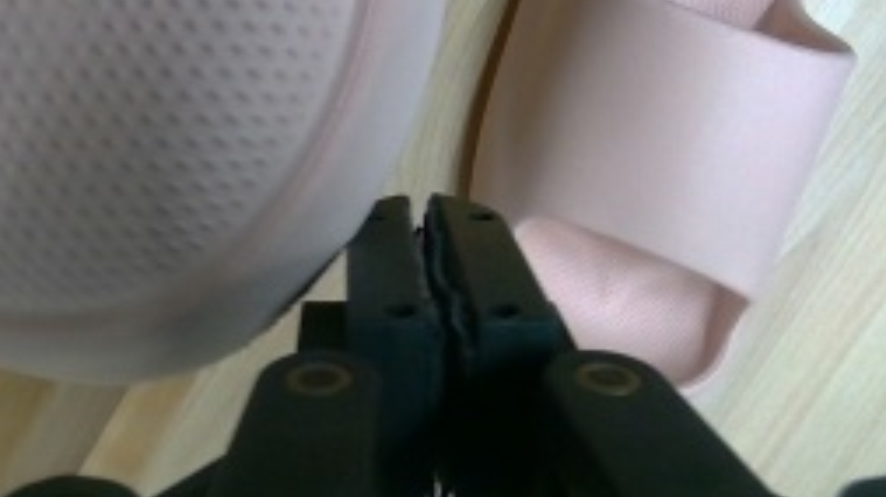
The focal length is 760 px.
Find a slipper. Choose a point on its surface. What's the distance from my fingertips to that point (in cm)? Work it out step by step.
Where the fingertips would meet: pixel (435, 293), depth ≈ 11.2 cm
Slipper: pixel (670, 82), depth ≈ 22.6 cm
Ahead = object depth - fingertip depth = 22.6 - 11.2 = 11.4 cm
Right of the fingertips ≈ 8.0 cm
Down from the fingertips ≈ -6.1 cm
Straight-line distance = √(ahead² + right² + down²) = √(11.4² + 8.0² + (-6.1)²) = 15.2 cm
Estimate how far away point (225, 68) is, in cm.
10.8
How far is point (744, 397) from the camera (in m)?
0.305
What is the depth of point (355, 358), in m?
0.084
